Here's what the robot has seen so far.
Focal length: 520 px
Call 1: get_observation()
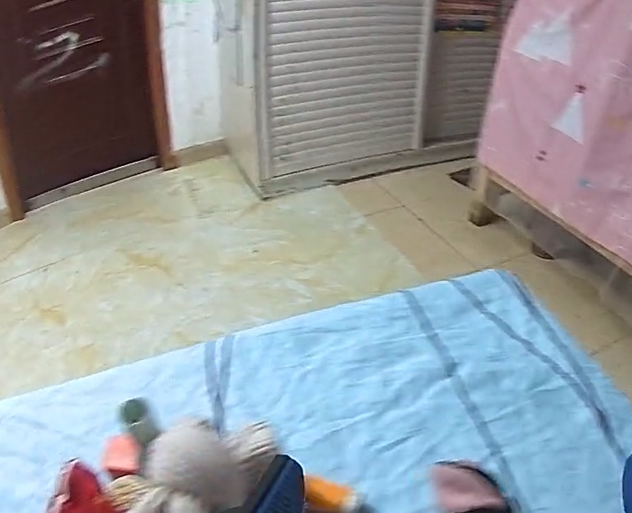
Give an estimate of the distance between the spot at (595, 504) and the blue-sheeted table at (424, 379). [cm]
14.5
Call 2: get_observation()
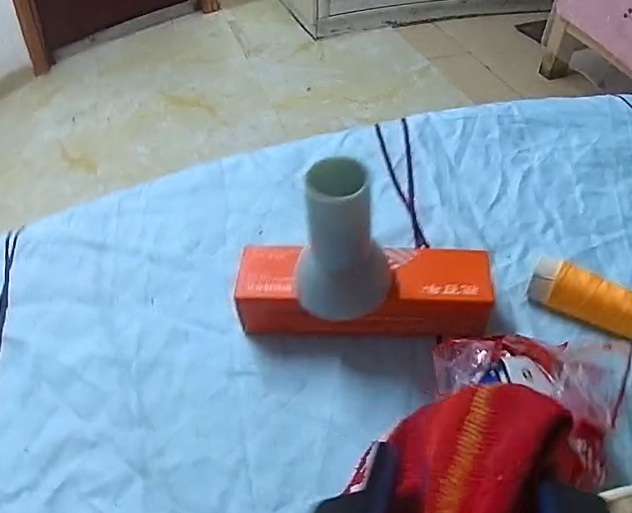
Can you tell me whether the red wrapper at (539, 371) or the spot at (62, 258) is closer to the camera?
red wrapper at (539, 371)
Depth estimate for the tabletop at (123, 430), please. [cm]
17.3
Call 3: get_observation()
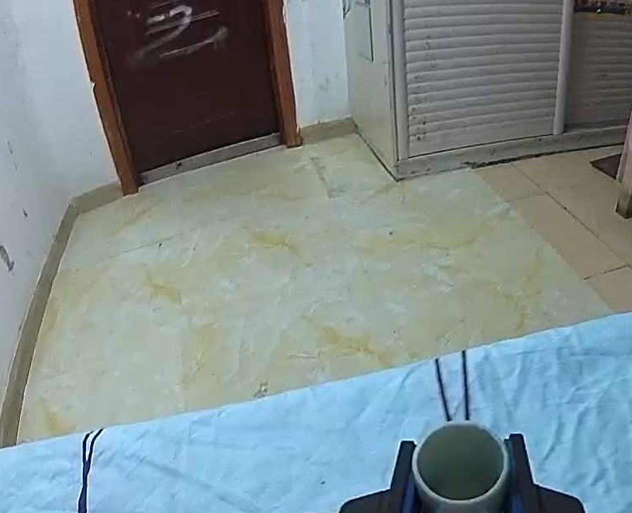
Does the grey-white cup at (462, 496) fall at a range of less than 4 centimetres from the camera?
No.
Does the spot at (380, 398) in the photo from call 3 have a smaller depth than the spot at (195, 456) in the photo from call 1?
No.
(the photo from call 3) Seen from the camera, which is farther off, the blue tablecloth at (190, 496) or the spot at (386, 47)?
spot at (386, 47)
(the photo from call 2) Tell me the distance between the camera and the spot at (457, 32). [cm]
191.2
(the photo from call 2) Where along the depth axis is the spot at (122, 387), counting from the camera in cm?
18.5
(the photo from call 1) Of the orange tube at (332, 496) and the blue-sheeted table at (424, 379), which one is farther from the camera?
blue-sheeted table
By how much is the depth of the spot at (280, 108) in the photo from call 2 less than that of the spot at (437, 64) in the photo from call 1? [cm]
56.3
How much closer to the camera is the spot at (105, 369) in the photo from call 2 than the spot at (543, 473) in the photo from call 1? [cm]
8.1
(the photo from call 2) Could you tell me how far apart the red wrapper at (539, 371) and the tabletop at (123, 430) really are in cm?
14.6
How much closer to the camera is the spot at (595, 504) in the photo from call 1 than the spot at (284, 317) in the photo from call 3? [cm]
123.8
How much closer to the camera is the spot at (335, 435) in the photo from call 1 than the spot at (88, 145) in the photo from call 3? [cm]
196.4
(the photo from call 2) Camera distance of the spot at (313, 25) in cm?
188.3
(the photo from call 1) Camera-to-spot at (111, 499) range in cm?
22.5
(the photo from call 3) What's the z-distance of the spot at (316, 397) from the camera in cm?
26.2
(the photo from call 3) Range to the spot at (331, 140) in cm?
248.5
